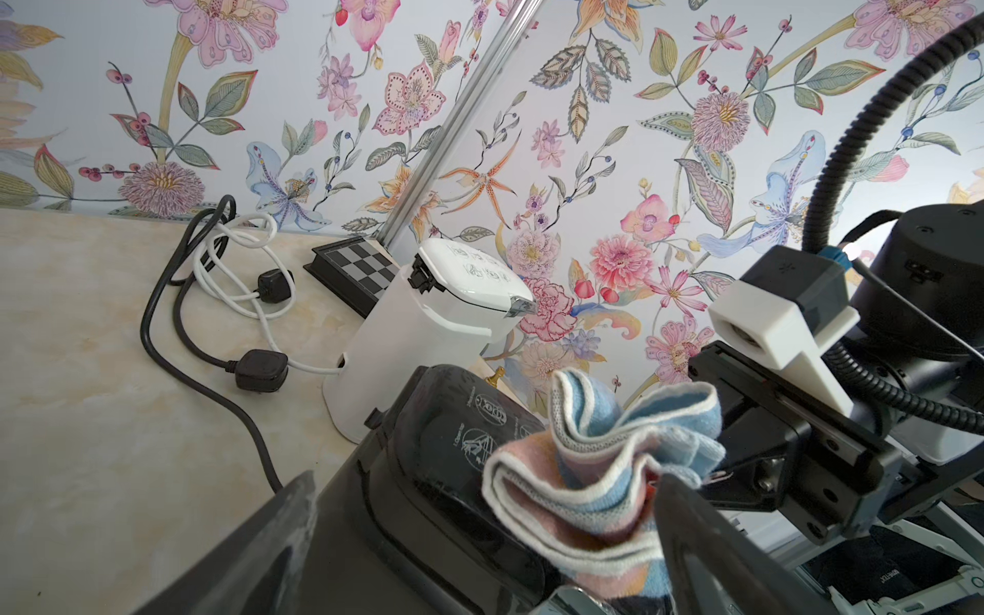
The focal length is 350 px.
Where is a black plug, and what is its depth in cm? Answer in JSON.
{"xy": [261, 368], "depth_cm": 36.3}
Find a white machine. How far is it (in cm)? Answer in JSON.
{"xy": [456, 300], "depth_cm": 35.3}
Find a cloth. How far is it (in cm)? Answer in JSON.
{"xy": [565, 503], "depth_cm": 13.0}
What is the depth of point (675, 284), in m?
0.676
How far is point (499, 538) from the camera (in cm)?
14.9
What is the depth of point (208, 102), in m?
0.449
